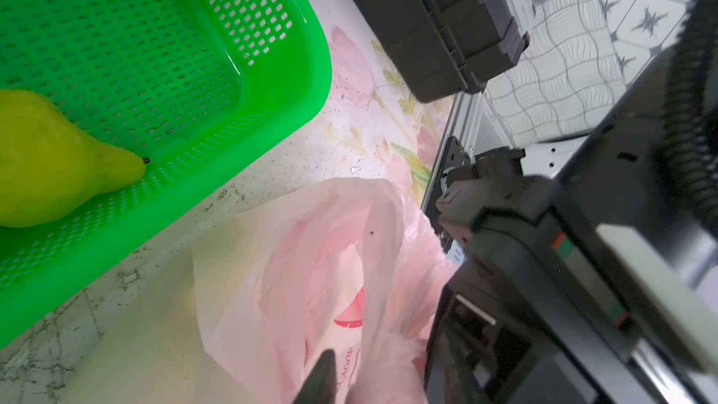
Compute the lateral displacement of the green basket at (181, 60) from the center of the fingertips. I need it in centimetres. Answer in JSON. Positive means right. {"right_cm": -18.5}
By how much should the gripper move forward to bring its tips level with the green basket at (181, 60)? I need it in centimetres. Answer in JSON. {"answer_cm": 24.0}
